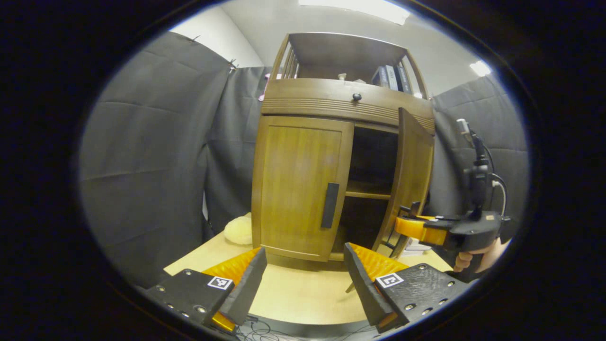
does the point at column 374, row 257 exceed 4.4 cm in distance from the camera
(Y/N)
Y.
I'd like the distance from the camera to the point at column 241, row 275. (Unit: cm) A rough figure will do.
About 8 cm.
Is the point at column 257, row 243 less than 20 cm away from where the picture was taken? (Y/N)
N.
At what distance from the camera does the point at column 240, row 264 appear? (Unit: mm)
About 90 mm.
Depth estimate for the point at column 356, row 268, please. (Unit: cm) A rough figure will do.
About 9 cm.
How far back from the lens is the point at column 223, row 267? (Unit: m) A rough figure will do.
About 0.08 m.
